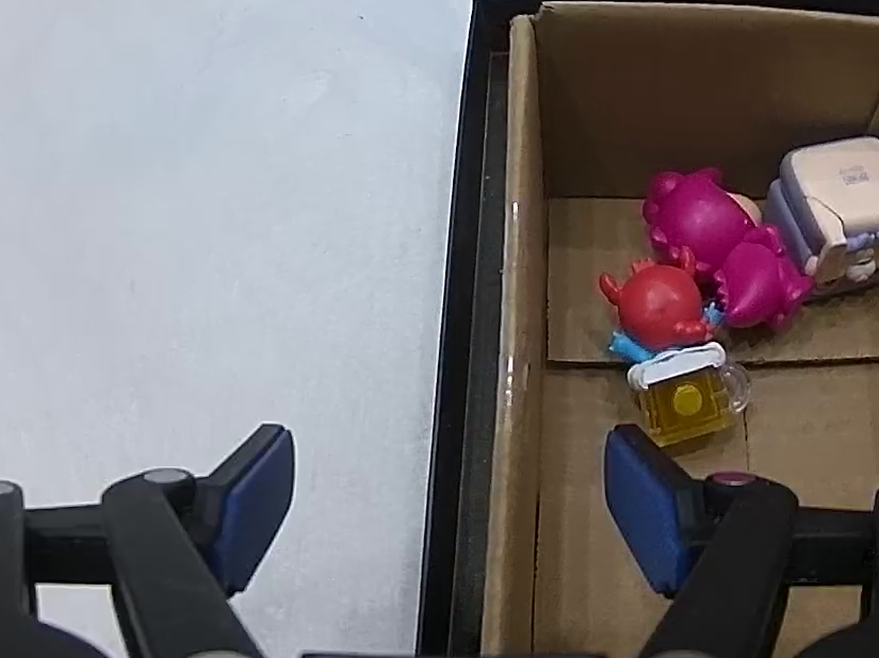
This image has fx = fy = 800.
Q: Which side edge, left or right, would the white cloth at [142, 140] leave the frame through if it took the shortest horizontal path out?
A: left
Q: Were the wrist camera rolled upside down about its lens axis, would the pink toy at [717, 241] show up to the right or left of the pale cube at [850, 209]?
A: right
